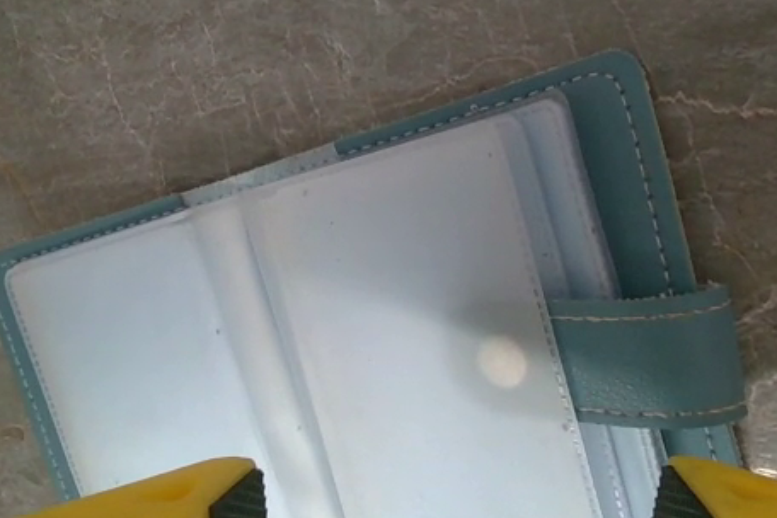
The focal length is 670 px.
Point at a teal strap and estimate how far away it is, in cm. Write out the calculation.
Pixel: (648, 362)
Opposite edges: (564, 369), (737, 354)
Size in the image = sqrt((737 - 564)^2 + (369 - 354)^2) = 174 px
True size: about 2.8 cm
Distance from the camera = focal length * true size / size in the image = 670 * 2.8 / 174 = 10.8 cm
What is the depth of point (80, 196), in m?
0.163
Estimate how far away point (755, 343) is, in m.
0.112
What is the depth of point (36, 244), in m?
0.152
